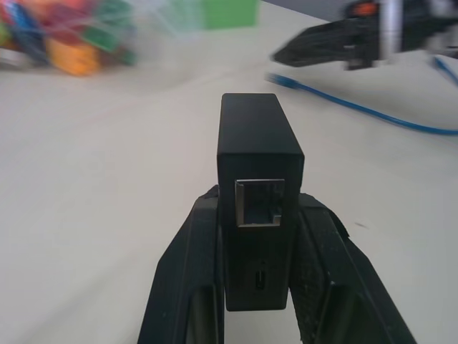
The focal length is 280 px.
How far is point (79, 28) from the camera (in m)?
0.296
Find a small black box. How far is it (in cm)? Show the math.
Location: (260, 152)
Opposite edges: (219, 202), (297, 202)
Span in pixels = 297 - 219 = 78 px
Real span: about 1.9 cm
Distance from the camera = focal length * real span / span in pixels = 280 * 1.9 / 78 = 6.8 cm
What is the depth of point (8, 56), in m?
0.308
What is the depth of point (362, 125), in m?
0.288
